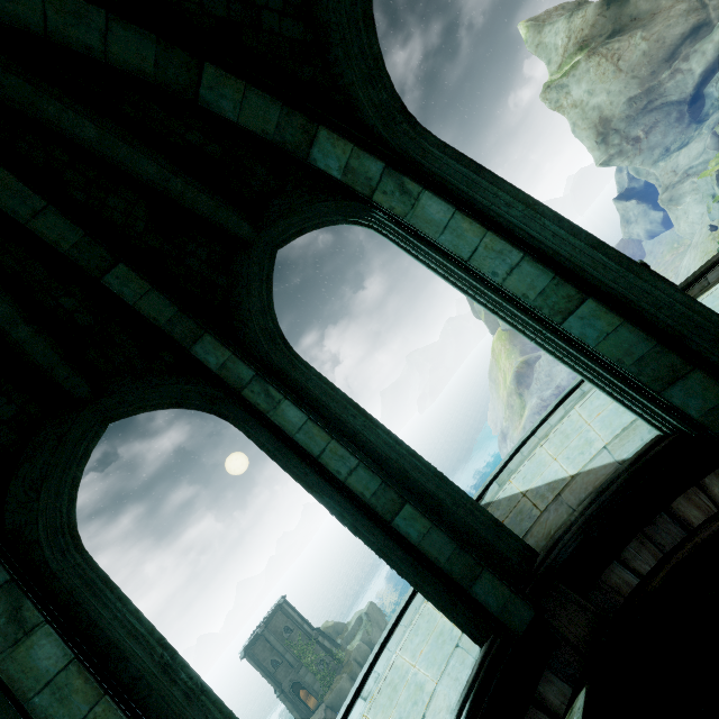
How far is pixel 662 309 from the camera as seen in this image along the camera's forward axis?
3660 mm

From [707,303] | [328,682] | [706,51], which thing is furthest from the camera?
[328,682]

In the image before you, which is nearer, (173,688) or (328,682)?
(173,688)

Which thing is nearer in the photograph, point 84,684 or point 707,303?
point 84,684

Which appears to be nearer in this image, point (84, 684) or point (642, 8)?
point (84, 684)

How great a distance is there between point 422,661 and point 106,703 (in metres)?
4.35

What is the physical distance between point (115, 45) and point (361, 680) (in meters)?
10.0

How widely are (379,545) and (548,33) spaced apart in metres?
53.3

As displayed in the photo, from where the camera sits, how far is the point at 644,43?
105 feet

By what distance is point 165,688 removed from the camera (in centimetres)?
356

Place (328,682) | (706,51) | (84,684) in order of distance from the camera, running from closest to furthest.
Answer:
1. (84,684)
2. (706,51)
3. (328,682)

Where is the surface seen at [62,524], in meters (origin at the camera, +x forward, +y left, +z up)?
(4.13, 3.42, -1.89)

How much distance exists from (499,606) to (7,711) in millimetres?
4764

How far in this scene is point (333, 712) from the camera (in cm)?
3688

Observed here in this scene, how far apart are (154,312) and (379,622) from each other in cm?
5296

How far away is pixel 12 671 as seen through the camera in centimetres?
304

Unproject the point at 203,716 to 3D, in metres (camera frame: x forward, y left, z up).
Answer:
(3.57, 1.55, -3.54)

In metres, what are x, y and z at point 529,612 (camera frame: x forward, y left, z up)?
(4.28, -2.03, -3.02)

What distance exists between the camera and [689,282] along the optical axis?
644 cm

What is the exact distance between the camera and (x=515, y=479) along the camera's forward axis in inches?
288

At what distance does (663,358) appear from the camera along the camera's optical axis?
3629 millimetres

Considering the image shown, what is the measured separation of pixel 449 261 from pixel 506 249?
790mm

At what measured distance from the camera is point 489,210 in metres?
3.99
